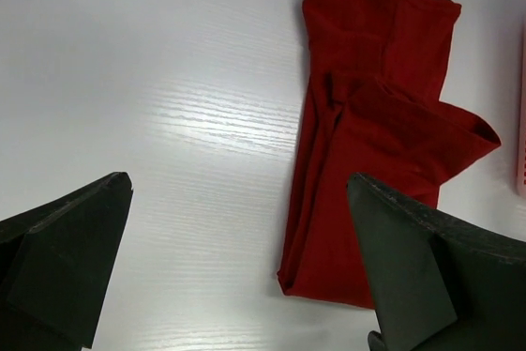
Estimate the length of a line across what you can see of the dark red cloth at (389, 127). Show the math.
Physical size ≈ 19.2 cm
Opposite edges: (303, 119), (497, 137)
Size in pixels = sqrt((497 - 303)^2 + (137 - 119)^2) = 195 px
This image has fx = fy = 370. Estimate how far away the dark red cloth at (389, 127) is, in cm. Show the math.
Depth = focal length * physical size / size in pixels = 370 * 19.2 / 195 = 36.4 cm
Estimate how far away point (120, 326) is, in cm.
28.9
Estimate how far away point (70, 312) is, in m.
0.10
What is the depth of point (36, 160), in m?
0.28
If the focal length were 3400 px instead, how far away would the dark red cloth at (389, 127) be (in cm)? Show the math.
Depth = focal length * physical size / size in pixels = 3400 * 19.2 / 195 = 334.8 cm
